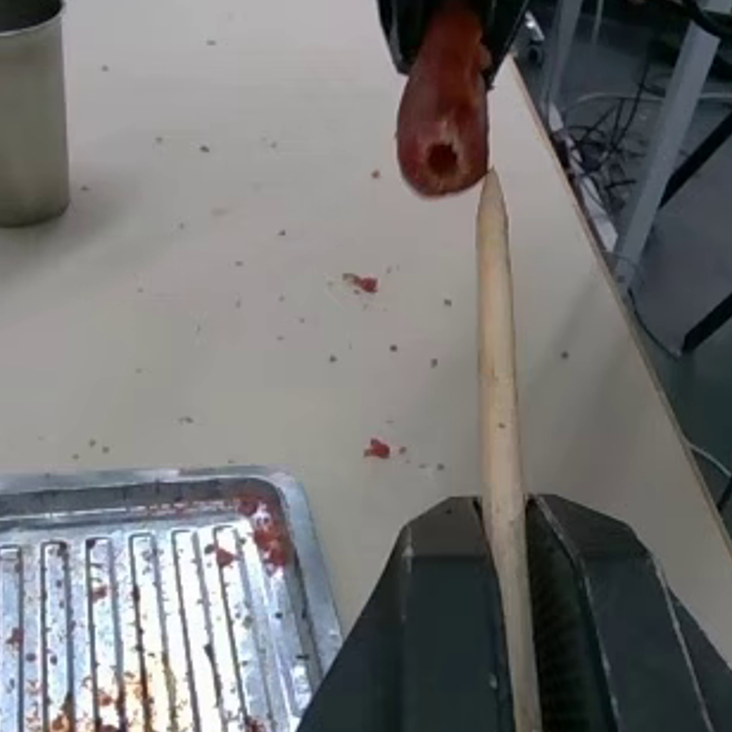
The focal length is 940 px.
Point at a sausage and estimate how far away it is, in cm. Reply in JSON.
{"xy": [445, 117], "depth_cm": 14.7}
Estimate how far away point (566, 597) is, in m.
0.077
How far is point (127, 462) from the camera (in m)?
0.297
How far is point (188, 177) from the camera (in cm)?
41.9
